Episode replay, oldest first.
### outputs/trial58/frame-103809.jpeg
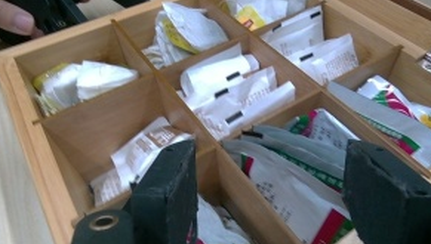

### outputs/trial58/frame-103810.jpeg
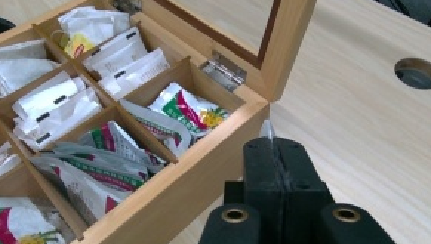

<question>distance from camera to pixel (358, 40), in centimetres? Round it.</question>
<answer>38</answer>
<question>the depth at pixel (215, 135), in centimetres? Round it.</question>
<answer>22</answer>
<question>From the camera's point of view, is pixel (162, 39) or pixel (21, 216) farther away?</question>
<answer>pixel (162, 39)</answer>
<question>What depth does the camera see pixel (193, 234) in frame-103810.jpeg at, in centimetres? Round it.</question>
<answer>25</answer>
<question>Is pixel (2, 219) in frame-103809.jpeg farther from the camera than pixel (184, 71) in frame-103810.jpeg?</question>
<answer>Nope.</answer>
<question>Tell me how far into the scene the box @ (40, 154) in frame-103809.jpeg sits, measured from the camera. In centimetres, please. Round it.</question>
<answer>16</answer>
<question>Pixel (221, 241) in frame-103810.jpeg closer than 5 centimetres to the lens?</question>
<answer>Nope.</answer>
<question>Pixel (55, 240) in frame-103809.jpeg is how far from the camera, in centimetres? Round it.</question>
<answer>13</answer>
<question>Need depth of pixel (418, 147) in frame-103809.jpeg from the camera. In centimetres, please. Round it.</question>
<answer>15</answer>
